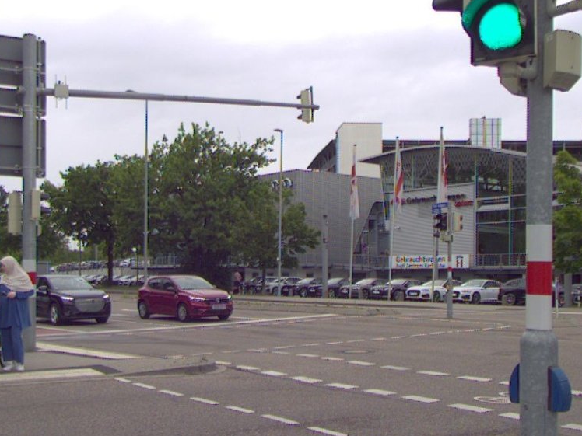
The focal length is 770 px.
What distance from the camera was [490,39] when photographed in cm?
339

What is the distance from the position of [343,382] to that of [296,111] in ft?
39.4

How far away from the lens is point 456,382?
32.8ft

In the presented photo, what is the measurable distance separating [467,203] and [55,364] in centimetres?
5417

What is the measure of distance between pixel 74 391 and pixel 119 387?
579 millimetres

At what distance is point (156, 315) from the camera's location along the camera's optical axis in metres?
24.4

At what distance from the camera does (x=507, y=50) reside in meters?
3.41

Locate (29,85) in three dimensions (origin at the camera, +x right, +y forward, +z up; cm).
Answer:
(-540, 1551, 264)

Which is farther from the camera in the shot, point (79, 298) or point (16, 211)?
point (79, 298)

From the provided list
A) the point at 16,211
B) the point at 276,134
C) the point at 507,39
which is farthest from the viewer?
the point at 276,134

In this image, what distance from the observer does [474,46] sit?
3423 mm

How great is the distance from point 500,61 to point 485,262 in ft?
193

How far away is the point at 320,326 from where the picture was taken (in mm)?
19340

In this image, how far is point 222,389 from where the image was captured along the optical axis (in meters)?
9.11

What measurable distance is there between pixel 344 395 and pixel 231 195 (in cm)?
4557

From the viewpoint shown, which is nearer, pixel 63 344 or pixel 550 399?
pixel 550 399

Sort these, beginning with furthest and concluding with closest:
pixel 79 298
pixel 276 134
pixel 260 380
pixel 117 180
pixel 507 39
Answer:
pixel 117 180, pixel 276 134, pixel 79 298, pixel 260 380, pixel 507 39

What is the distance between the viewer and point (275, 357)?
12.3 meters

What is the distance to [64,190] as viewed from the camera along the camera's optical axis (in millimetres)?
64113

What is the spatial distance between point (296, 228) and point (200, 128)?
12.9 metres

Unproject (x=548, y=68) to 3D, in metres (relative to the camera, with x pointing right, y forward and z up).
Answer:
(1.09, 3.46, 0.61)

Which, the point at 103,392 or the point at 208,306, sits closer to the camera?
the point at 103,392

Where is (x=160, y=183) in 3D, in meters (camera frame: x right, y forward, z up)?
(-9.73, 56.27, 2.50)
